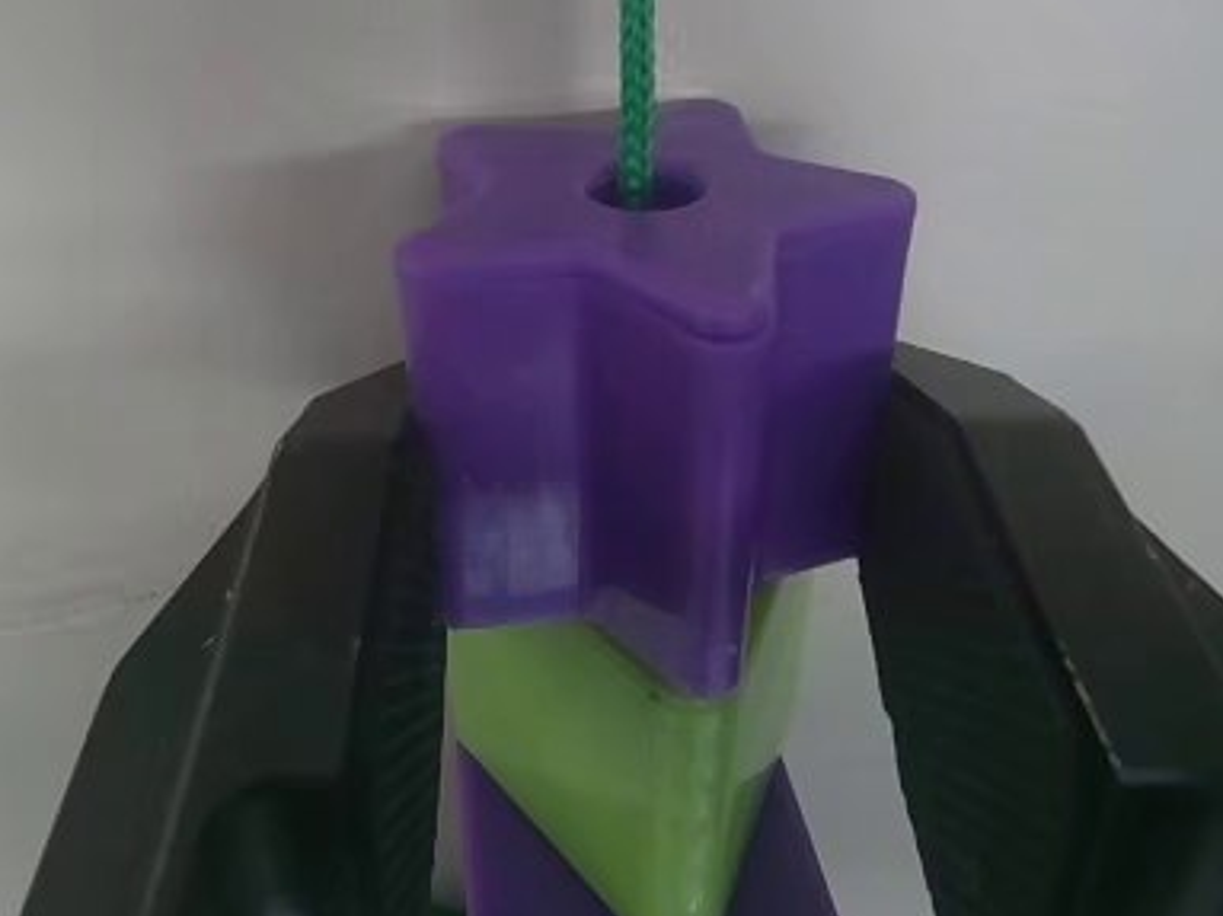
Tell me: the purple star-shaped block near <649, 387> or the light green block near <643, 780>, which is nearer the camera?
The purple star-shaped block.
1 centimetre wide hole, the purple star-shaped block near <649, 387> pass or not
True or false?
False.
